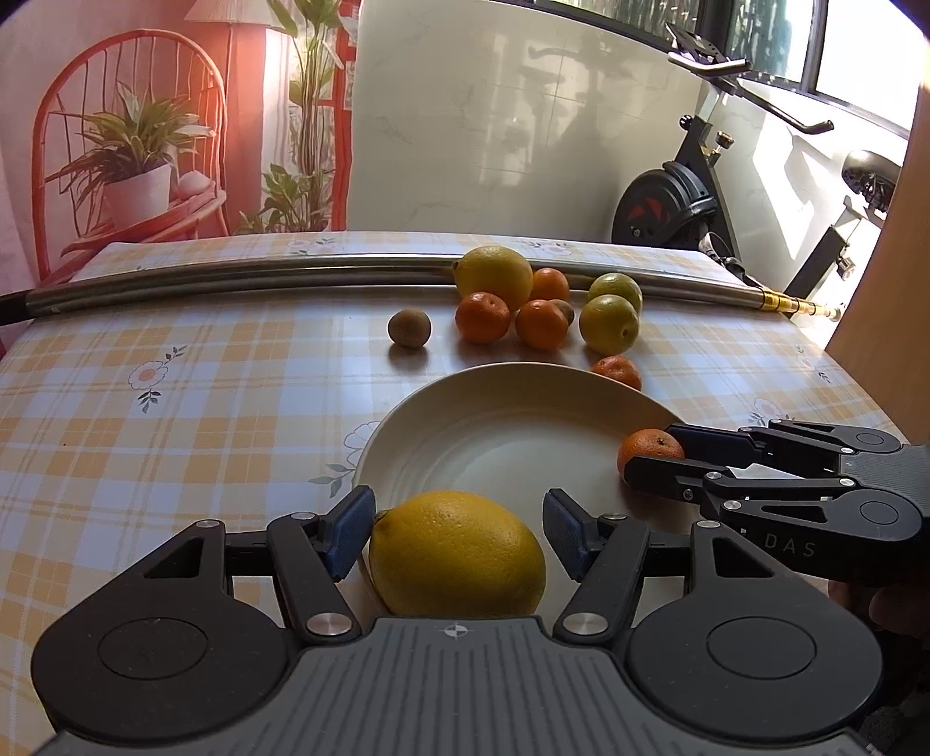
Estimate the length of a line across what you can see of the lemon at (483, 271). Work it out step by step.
Real span: about 6.2 cm
Edges: (455, 262), (532, 287)
Span in pixels = sqrt((532 - 455)^2 + (287 - 262)^2) = 81 px
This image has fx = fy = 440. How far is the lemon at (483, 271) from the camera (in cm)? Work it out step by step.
Depth = focal length * real span / span in pixels = 440 * 6.2 / 81 = 33.7 cm
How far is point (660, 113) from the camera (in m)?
1.236
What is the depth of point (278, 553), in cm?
8.1
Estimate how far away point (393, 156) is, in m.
1.221
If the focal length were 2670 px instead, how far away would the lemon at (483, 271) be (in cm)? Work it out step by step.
Depth = focal length * real span / span in pixels = 2670 * 6.2 / 81 = 204.4 cm
